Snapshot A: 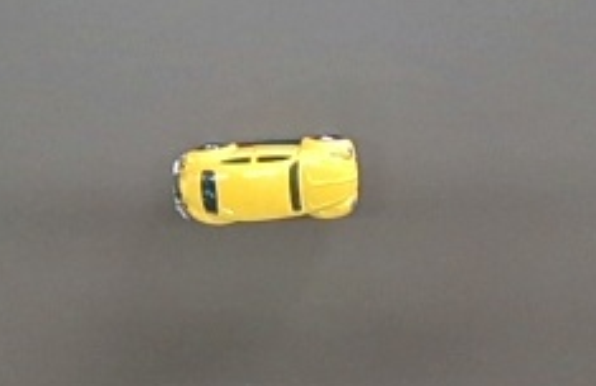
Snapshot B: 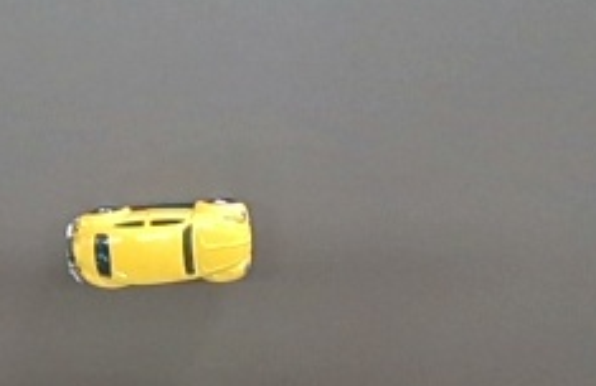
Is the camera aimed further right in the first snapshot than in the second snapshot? no
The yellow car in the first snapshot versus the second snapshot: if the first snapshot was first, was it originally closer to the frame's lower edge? no
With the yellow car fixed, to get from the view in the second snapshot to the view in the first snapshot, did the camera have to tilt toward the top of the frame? no
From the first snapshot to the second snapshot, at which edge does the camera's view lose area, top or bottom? bottom
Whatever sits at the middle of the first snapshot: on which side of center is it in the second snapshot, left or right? left
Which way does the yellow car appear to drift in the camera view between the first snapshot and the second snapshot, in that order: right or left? left
